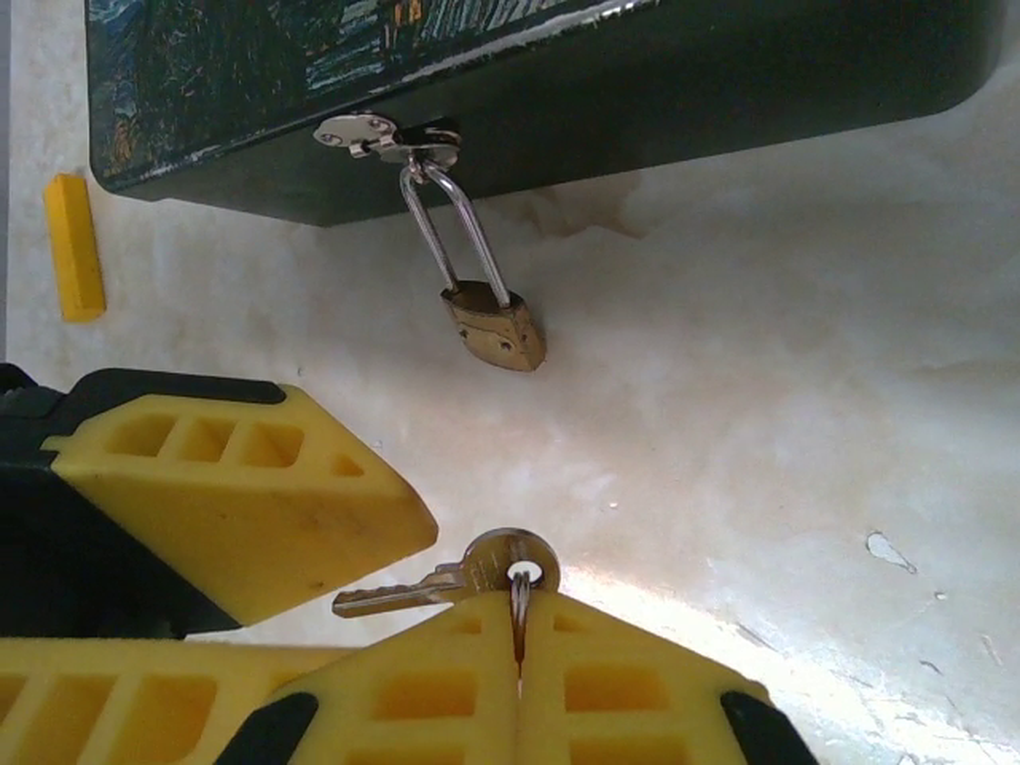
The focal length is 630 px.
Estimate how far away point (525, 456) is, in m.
0.214
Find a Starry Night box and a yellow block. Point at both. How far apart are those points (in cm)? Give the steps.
Starry Night box: pixel (211, 91), depth ≈ 16.4 cm
Yellow block: pixel (75, 258), depth ≈ 38.8 cm
Offset across the image ≈ 19.3 cm
Depth offset = 38.8 − 16.4 = 22.4 cm
Distance = √(offset across the image² + depth offset²) = √(19.3² + 22.4²) = 29.6 cm
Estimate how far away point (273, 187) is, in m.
0.195
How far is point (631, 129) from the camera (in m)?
0.151
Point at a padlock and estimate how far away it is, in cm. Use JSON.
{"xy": [490, 314], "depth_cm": 18.8}
